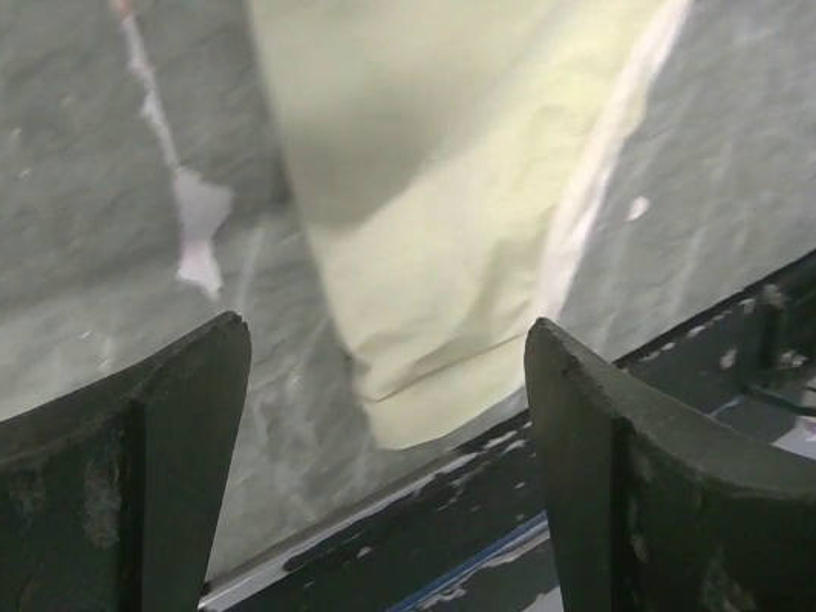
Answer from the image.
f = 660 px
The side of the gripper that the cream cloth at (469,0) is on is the right.
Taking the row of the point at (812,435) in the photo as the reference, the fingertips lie above it.
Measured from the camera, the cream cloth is 19.9 cm away.
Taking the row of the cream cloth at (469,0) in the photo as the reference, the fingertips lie below it.
